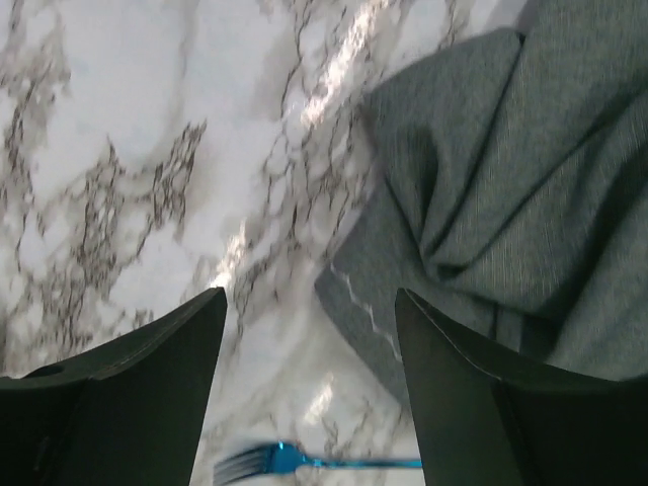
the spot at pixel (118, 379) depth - 7.3 centimeters
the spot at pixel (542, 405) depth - 4.9 centimeters
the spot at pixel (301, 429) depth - 27.1 centimeters
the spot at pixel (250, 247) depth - 25.0 centimeters
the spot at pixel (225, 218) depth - 24.6 centimeters
